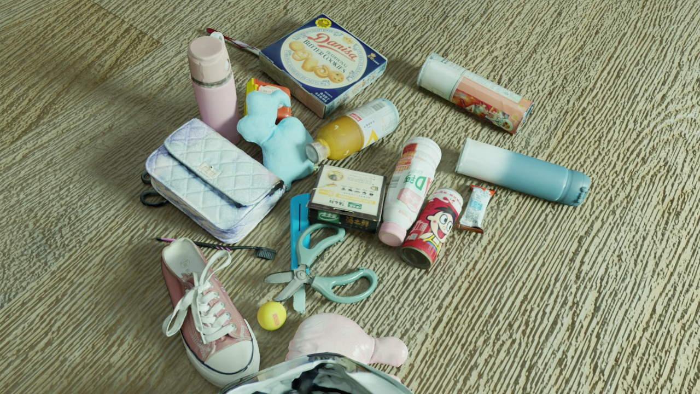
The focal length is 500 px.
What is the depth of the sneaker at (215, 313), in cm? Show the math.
Edges: (178, 238), (224, 386)
Real size across the view ≈ 21.0 cm
Size in the image = √((224 - 178)² + (386 - 238)²) = 155 px
Distance from the camera = focal length · real size / size in the image = 500 · 21.0 / 155 = 67.7 cm
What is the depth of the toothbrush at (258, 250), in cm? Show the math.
Edges: (156, 237), (274, 256)
Real size across the view ≈ 18.4 cm
Size in the image = √((274 - 156)² + (256 - 237)²) = 120 px
Distance from the camera = focal length · real size / size in the image = 500 · 18.4 / 120 = 76.7 cm
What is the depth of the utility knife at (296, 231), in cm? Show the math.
Edges: (299, 194), (299, 312)
Real size across the view ≈ 18.3 cm
Size in the image = 312 - 194 = 118 px
Distance from the camera = focal length · real size / size in the image = 500 · 18.3 / 118 = 77.5 cm
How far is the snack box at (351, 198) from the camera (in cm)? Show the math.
Edges: (310, 192), (383, 204)
Real size across the view ≈ 11.7 cm
Size in the image = √((383 - 310)² + (204 - 192)²) = 74 px
Distance from the camera = focal length · real size / size in the image = 500 · 11.7 / 74 = 79.1 cm
